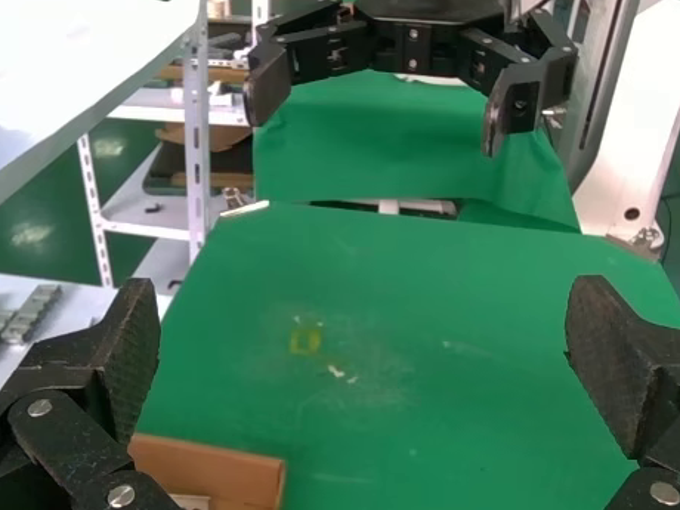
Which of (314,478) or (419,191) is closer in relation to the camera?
(314,478)

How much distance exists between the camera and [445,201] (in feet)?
4.816

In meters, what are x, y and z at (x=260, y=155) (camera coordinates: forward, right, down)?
(1.437, -0.178, -0.222)

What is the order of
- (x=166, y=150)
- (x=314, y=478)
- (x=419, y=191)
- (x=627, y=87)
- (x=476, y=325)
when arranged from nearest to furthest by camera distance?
1. (x=314, y=478)
2. (x=476, y=325)
3. (x=419, y=191)
4. (x=627, y=87)
5. (x=166, y=150)

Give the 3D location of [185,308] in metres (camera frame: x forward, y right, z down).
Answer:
(0.729, -0.177, 0.061)

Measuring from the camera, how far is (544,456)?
1.926 ft

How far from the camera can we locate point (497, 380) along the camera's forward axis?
0.665 meters

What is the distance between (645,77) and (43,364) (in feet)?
6.335

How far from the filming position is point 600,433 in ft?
2.015

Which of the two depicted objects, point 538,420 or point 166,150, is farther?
point 166,150

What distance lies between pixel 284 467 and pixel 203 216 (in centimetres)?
44.0

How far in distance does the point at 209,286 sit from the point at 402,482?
0.340 meters

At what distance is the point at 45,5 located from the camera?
0.668 m

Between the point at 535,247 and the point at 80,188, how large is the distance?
6.875 feet

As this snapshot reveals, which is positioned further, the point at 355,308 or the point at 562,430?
the point at 355,308

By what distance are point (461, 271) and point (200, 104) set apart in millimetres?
388

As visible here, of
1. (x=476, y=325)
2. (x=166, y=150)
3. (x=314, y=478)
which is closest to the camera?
(x=314, y=478)

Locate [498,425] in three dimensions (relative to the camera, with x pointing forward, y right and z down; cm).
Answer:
(61.4, 15.0, 16.1)

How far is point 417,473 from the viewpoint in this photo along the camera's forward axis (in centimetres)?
56.0

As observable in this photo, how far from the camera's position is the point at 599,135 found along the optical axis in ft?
6.288

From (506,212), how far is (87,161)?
105.9 cm

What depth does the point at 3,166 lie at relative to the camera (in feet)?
1.303

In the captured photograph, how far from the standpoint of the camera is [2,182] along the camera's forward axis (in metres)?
0.397
